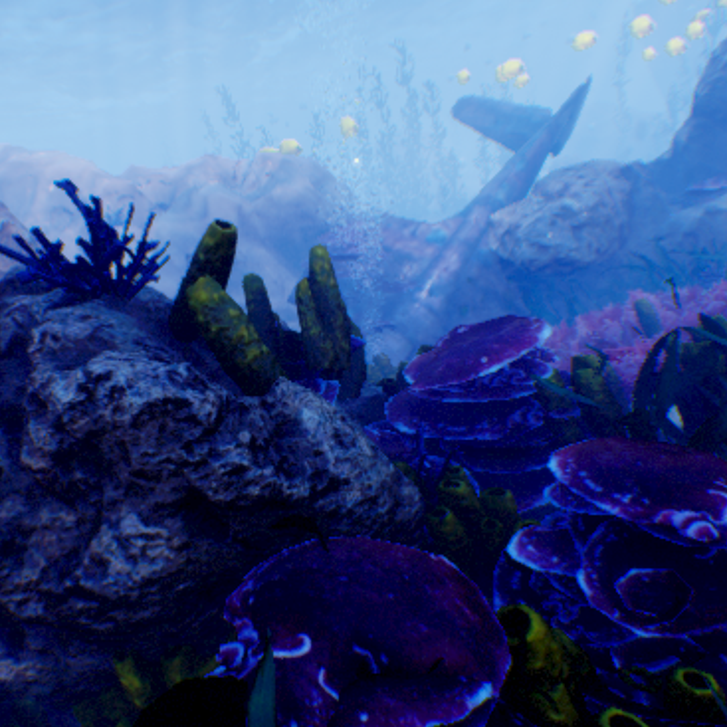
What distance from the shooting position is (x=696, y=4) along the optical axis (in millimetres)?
38677

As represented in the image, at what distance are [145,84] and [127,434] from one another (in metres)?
57.5

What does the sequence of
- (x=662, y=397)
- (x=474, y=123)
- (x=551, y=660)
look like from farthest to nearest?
(x=474, y=123) → (x=662, y=397) → (x=551, y=660)

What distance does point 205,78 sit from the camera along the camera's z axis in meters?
55.3

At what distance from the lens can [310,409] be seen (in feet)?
8.22

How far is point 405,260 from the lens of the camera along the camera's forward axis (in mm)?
12719

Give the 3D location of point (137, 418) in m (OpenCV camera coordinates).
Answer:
(-0.79, 0.19, 2.12)

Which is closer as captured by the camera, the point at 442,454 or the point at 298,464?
the point at 298,464

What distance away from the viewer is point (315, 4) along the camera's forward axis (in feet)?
129

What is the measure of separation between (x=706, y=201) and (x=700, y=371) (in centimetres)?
936

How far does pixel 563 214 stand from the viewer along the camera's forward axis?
10.6 m

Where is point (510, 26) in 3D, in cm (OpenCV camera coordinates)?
(1391, -3306, 6594)

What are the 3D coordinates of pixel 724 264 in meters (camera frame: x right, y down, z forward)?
(5.21, -1.43, 10.13)

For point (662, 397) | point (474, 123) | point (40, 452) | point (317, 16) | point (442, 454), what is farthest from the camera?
point (317, 16)

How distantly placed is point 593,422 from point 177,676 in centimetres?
265

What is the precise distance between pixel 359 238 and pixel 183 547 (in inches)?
422

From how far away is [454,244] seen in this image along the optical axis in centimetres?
1272

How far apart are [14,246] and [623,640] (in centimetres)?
737

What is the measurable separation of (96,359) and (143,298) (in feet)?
2.12

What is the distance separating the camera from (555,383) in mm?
3873

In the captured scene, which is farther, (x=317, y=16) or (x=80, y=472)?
(x=317, y=16)

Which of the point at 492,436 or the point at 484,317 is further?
the point at 484,317

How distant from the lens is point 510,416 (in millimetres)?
3818
